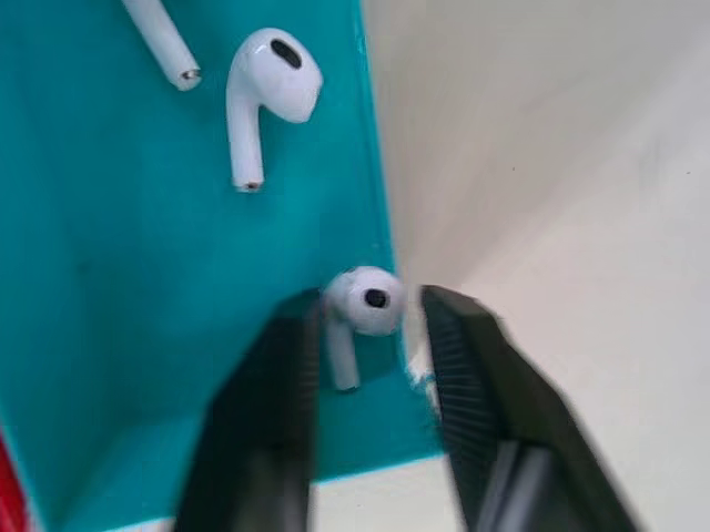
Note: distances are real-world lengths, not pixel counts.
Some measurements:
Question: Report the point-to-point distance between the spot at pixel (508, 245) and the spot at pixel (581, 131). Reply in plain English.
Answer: The estimated distance from the spot at pixel (581, 131) to the spot at pixel (508, 245) is 1.6 in.

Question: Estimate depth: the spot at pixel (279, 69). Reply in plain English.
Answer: By my estimate, the spot at pixel (279, 69) is 3.5 in from the camera.

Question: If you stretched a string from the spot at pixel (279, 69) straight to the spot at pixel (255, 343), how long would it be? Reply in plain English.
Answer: The spot at pixel (279, 69) and the spot at pixel (255, 343) sit about 2.1 in from each other.

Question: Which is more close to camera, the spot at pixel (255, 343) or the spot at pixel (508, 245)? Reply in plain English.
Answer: Of the spot at pixel (255, 343) and the spot at pixel (508, 245), nearest the camera position is the spot at pixel (255, 343).

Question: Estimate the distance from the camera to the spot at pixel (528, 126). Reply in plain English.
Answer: The camera sees the spot at pixel (528, 126) at a depth of 5.1 in.

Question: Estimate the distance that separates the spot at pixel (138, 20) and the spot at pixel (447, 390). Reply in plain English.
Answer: The straight-line distance between the spot at pixel (138, 20) and the spot at pixel (447, 390) is 4.1 in.

